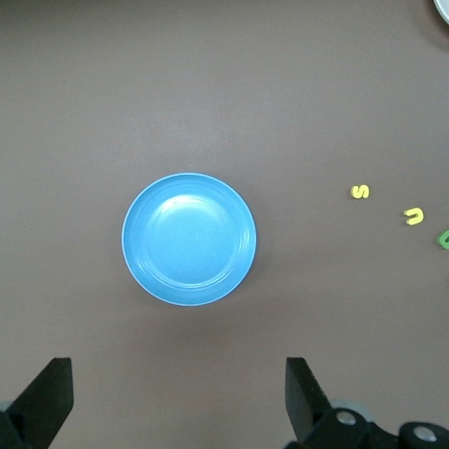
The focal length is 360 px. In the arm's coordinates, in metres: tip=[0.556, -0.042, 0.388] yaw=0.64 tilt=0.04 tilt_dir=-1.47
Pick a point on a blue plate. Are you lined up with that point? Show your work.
Blue plate: pixel (188, 236)
Going straight down, the gripper lands at: (201, 238)
Offset right in the image: about -0.020 m
Offset up in the image: about 0.005 m
Image right, in the arm's axes = (cos(yaw), sin(yaw)) = (cos(0.64), sin(0.64)) = (0.802, 0.597)
Image up, in the arm's axes = (-sin(yaw), cos(yaw)) = (-0.597, 0.802)
Move = offset right * image right + offset up * image up = -0.020 * (0.802, 0.597) + 0.005 * (-0.597, 0.802) = (-0.019, -0.008) m
Target = tip + move = (0.556, -0.042) + (-0.019, -0.008) = (0.537, -0.050) m
Distance to move = sqrt((-0.019)^2 + (-0.008)^2) = 0.021 m
Lined up (within 0.02 m)? 0.021 >= 0.02, so no
